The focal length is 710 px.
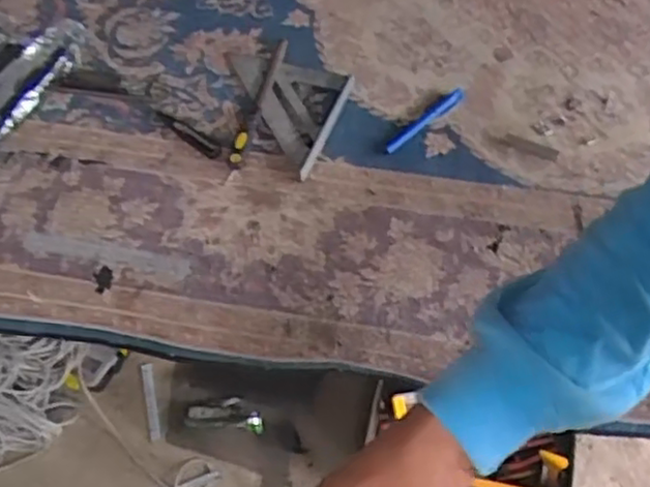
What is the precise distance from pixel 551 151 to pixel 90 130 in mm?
560

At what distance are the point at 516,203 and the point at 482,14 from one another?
0.339 metres

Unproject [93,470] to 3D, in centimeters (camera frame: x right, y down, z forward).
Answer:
(-47.1, 46.3, 147.8)

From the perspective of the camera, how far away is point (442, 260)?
745 millimetres

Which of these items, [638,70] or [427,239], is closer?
[427,239]

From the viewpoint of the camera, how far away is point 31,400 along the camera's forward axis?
1.424 m

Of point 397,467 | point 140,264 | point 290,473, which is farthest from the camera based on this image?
point 290,473

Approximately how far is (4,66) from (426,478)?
0.760 metres

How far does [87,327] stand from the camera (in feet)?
2.469

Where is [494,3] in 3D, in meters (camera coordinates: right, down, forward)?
(0.242, -0.344, 0.997)

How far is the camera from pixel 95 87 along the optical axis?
911 millimetres

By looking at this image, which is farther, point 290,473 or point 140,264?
point 290,473

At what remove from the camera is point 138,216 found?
0.793 metres

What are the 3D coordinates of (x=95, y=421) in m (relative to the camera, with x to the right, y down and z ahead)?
(-0.472, 0.366, 1.492)

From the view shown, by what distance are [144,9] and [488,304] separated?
0.795 m

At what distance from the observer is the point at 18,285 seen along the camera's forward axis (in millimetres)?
752

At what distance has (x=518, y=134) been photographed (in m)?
0.846

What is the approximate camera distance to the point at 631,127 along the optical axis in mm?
861

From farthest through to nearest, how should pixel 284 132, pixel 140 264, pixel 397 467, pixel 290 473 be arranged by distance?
pixel 290 473, pixel 284 132, pixel 140 264, pixel 397 467

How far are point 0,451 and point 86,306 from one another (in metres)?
0.840

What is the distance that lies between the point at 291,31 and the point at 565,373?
70.6 cm

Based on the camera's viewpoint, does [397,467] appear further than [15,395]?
No

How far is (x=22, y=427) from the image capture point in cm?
140.0
